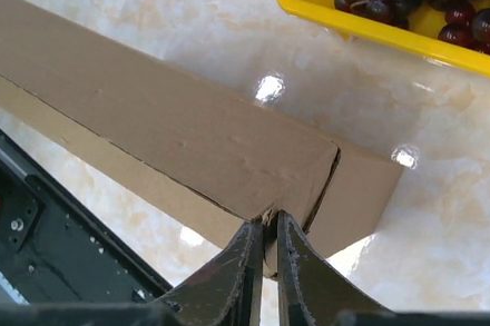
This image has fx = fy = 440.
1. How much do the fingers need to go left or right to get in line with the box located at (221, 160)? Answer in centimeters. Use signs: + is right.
-2.1
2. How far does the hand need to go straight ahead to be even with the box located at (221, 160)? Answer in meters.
0.034
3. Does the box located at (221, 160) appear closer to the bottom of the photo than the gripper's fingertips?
no
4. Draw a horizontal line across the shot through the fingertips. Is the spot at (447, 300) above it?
no
